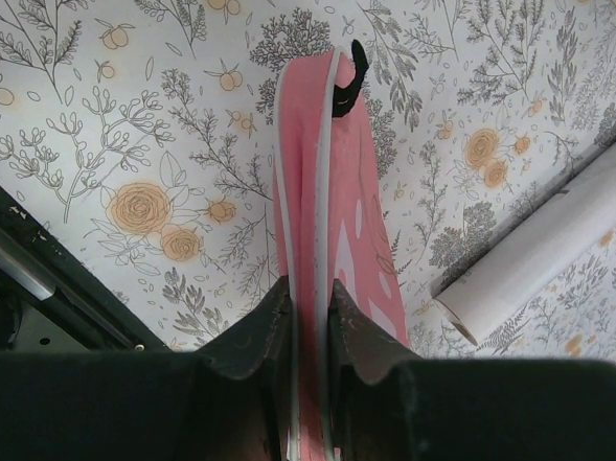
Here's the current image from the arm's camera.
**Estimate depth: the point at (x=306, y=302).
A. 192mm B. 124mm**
B

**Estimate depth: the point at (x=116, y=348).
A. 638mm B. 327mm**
B

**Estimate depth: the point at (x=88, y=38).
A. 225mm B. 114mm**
A

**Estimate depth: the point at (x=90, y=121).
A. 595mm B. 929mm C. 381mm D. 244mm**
D

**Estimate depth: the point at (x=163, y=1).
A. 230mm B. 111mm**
A

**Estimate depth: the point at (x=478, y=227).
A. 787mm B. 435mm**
B

